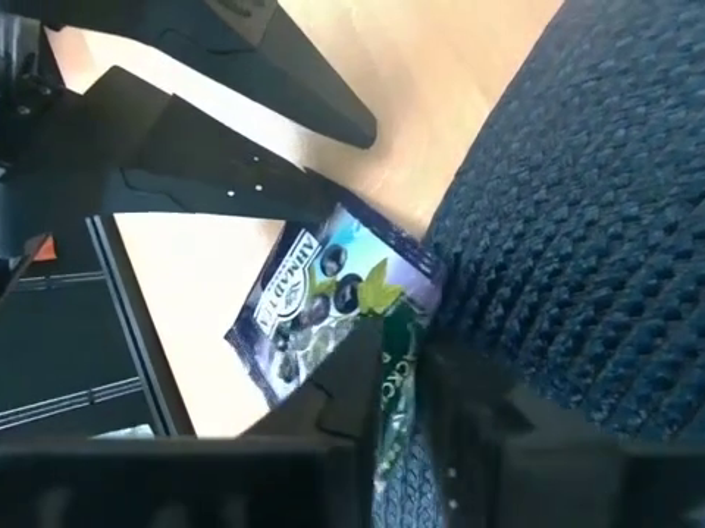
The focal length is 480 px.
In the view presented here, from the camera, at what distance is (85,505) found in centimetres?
3.6

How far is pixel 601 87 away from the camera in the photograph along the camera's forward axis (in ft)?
0.273

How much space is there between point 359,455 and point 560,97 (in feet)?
0.239

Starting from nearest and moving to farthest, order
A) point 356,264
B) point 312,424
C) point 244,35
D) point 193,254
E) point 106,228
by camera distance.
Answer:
point 312,424, point 244,35, point 356,264, point 193,254, point 106,228

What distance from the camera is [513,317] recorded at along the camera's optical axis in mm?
98

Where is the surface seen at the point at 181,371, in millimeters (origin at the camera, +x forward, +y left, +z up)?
(221, 79, -50)

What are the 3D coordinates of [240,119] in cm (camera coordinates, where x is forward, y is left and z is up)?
(16.6, 3.9, 5.0)

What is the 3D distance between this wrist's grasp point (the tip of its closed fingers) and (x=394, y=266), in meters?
0.018

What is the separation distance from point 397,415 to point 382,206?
0.052m

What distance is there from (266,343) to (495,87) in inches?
3.61

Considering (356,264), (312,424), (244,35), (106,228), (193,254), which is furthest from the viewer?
(106,228)

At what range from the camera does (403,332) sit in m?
0.108

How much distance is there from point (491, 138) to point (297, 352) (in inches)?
2.92

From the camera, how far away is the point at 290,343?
0.436 ft

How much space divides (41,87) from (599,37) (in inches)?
4.82

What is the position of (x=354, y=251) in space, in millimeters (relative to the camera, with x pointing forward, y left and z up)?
(120, -1, 3)

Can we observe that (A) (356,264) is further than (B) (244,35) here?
Yes

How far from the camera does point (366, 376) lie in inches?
2.98

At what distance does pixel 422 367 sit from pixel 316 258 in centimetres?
4.7

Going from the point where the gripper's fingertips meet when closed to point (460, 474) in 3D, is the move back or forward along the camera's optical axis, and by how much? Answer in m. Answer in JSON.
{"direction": "back", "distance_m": 0.035}

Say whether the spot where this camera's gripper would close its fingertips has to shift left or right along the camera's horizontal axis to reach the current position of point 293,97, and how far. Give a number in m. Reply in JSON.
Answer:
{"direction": "left", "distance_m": 0.025}

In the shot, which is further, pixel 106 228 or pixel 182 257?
pixel 106 228

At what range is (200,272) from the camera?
198 millimetres

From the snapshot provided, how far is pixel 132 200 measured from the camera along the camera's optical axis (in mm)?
118

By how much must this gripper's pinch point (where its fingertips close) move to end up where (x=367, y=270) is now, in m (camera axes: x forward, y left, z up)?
(0.007, 0.008, 0.017)

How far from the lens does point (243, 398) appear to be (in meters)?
0.184

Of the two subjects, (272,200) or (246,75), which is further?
(272,200)
